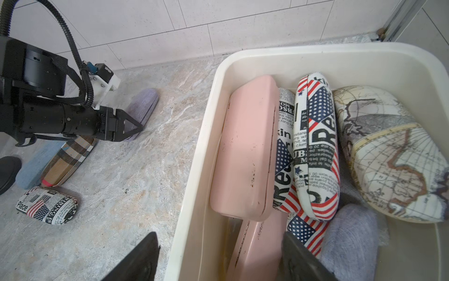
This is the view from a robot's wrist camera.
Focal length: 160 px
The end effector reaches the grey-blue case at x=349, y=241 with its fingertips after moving 111 mm to the right, 35 mm down and 24 mm forward.
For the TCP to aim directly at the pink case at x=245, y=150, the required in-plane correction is 29 mm to the right and 9 mm up.
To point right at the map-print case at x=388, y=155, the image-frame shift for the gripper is up.
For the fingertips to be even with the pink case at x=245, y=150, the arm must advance 91 mm.
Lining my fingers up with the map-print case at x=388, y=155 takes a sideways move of 147 mm to the right.
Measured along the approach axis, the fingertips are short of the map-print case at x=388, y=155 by 58 mm.
